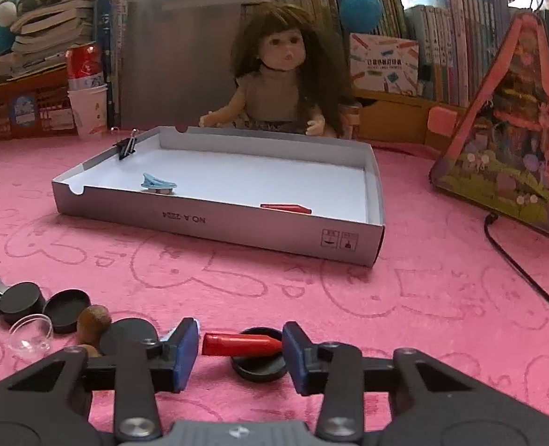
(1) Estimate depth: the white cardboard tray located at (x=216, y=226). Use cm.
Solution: 26.6
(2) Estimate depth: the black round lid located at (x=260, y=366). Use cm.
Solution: 16.6
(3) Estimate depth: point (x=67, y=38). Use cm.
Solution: 51.7
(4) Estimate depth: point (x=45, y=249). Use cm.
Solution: 24.7
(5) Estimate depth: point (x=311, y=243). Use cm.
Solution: 25.6
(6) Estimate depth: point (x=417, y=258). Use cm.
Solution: 27.0
